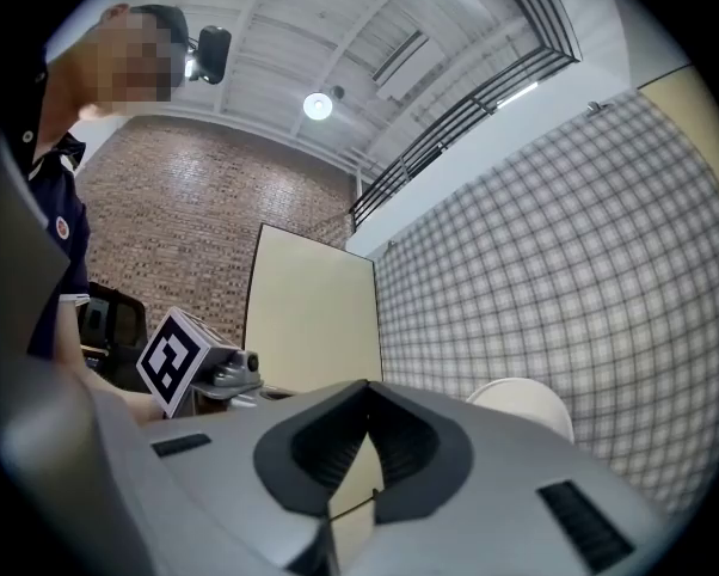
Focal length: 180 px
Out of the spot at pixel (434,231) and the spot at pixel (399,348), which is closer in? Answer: the spot at pixel (434,231)
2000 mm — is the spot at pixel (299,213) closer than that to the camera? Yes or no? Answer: no
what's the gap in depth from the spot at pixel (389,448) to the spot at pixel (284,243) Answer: approx. 909 mm
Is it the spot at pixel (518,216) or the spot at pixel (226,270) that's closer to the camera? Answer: the spot at pixel (518,216)
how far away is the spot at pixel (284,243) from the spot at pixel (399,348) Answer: approx. 883 mm
